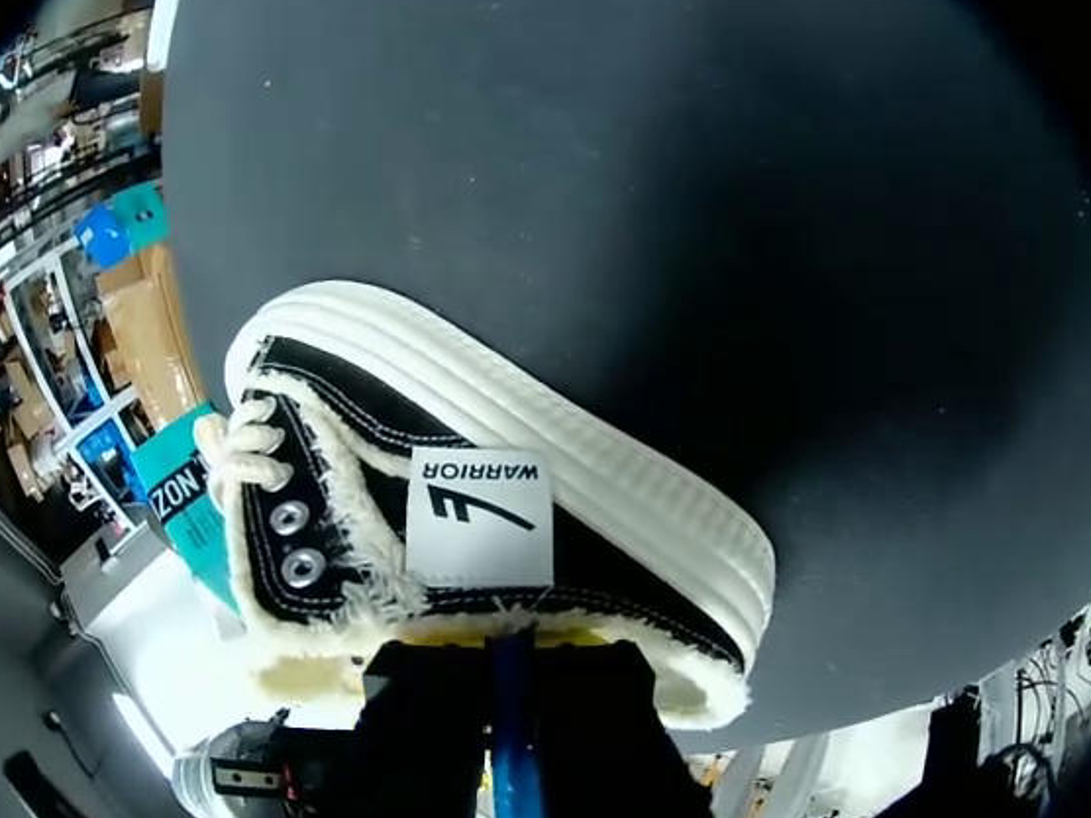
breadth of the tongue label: 3.5 centimetres.
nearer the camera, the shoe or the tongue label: The tongue label.
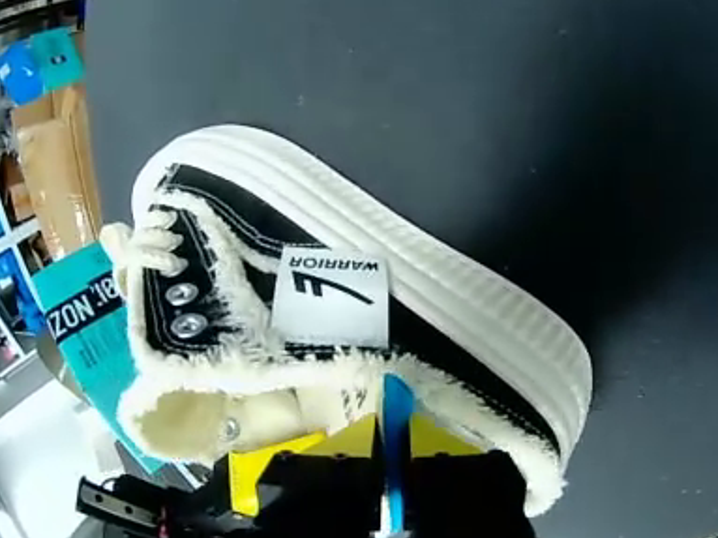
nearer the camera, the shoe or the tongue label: The tongue label.
